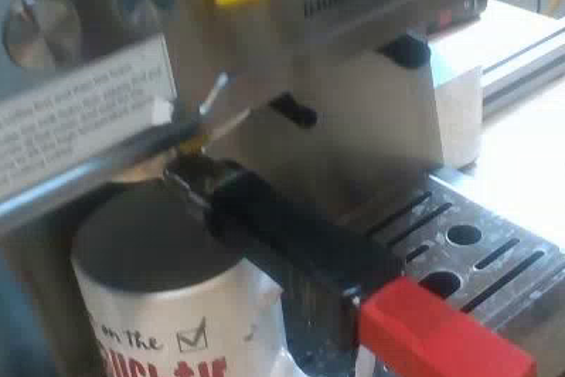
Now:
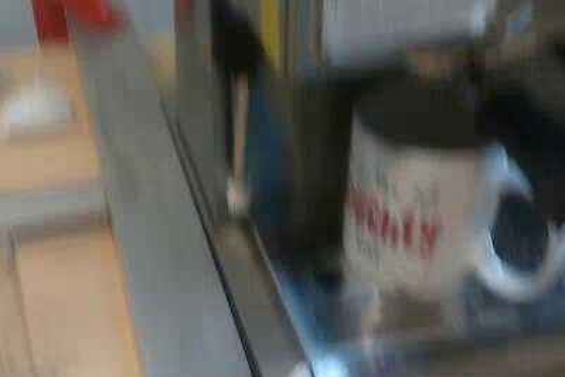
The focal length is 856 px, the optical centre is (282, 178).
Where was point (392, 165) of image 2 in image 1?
[140, 315]
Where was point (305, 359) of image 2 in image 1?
out of view
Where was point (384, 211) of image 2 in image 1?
[151, 372]
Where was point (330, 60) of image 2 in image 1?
out of view
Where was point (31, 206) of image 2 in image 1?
out of view
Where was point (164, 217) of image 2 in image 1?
out of view
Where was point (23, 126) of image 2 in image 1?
out of view
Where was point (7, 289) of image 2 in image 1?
out of view
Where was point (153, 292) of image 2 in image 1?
out of view
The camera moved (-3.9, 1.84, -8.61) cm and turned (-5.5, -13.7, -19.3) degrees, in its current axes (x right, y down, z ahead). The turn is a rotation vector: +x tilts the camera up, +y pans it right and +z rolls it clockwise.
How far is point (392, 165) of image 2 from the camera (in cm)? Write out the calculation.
Same point in image 1: (140, 315)
Lens distortion: small
Corrected for the turn = (140, 315) rotated by (5.5, 13.7, 19.3) degrees = (320, 212)
Disparity in x = 320 − 392 = -72 px
Pixels from centre = 320 − 282 = 38 px
Depth = (focal length × move right − pixels from centre × move ahead) ÷ disparity = (856 × (-3.9) − 38 × (-8.61)) ÷ (-72) = (-3338.4 − (-327.18)) ÷ (-72) = -3011.22 ÷ (-72) = 41.8 cm
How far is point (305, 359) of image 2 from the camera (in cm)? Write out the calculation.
Same point in image 1: out of view, so can't triangulate
Estimated depth ≈ 42.4 cm
